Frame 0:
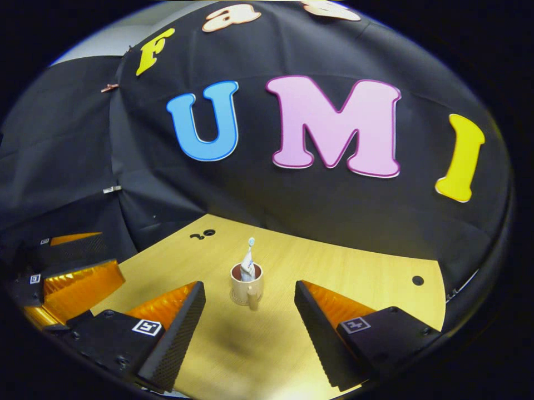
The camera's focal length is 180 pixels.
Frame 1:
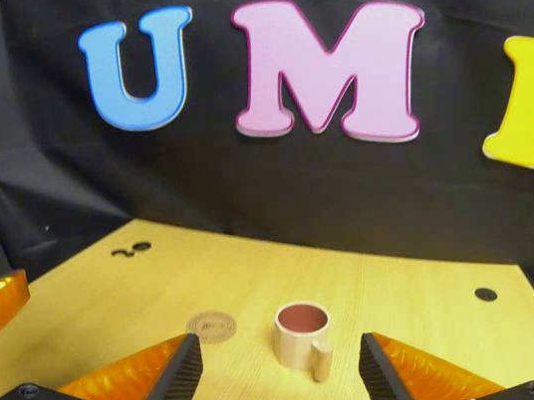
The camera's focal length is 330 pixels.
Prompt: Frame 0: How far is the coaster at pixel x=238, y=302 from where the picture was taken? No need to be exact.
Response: It's 0.39 metres away.

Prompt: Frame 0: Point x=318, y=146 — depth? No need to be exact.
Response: The depth is 0.46 metres.

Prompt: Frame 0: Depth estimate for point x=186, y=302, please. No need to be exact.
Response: 0.09 metres.

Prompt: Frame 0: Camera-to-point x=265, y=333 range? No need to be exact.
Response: 0.29 metres.

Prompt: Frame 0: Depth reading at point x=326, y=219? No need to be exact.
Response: About 0.57 metres from the camera.

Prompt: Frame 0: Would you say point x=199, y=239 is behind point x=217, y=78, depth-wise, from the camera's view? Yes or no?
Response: Yes

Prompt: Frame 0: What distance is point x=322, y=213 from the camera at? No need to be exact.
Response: Roughly 0.56 metres from the viewpoint.

